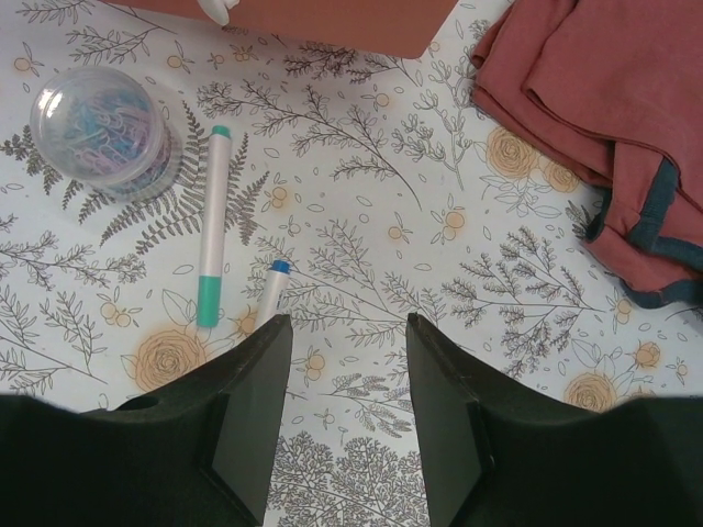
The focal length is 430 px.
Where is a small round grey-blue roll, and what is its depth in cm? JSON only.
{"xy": [104, 132], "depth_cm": 21.5}
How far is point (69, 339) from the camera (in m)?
0.25
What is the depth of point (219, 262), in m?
0.26
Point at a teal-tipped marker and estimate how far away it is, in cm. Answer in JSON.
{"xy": [211, 225], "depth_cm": 26.1}
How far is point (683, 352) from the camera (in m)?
0.31
